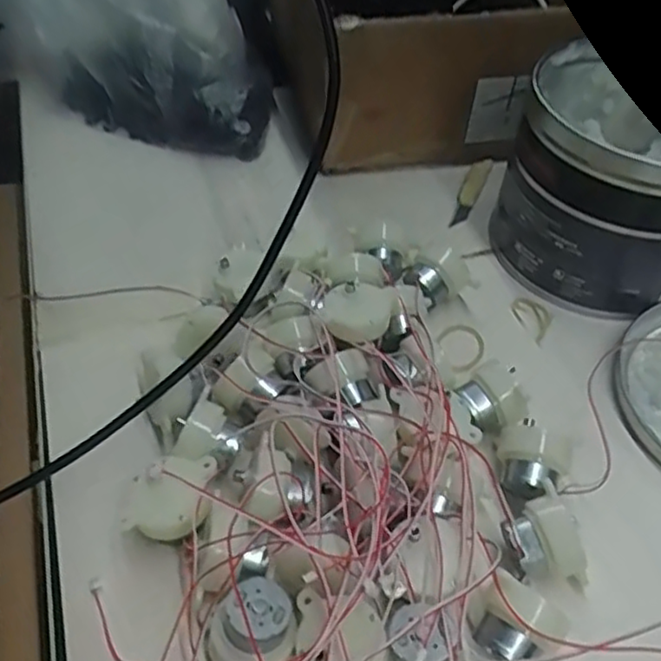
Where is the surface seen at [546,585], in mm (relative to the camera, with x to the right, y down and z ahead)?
(88, 104, 278)

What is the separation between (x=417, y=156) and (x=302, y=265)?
148 millimetres

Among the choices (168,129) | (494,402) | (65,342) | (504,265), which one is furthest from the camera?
(168,129)

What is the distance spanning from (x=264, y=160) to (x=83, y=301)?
0.177 meters

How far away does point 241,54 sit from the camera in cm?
50.3

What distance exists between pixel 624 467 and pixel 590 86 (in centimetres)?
23.8

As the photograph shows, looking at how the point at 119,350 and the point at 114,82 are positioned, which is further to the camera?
the point at 114,82

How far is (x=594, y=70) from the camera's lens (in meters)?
0.414

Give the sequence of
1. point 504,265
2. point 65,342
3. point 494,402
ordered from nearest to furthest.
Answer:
1. point 494,402
2. point 65,342
3. point 504,265

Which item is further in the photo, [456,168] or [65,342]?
[456,168]

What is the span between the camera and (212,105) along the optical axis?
0.463m

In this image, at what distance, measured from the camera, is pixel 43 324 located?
14.22 inches

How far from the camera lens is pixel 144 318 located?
35.8cm

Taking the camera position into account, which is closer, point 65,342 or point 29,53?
point 65,342

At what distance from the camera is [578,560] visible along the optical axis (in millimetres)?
274

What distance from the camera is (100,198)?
529 millimetres

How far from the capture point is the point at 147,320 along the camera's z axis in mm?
357

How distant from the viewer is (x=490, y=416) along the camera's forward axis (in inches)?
12.61

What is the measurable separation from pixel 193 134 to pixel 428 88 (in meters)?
0.162

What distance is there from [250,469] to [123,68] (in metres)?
0.331

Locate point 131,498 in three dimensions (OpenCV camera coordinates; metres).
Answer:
(-0.083, 0.070, 0.282)

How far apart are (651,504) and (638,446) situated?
28mm

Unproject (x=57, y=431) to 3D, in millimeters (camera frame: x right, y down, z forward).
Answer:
(-138, 51, 344)
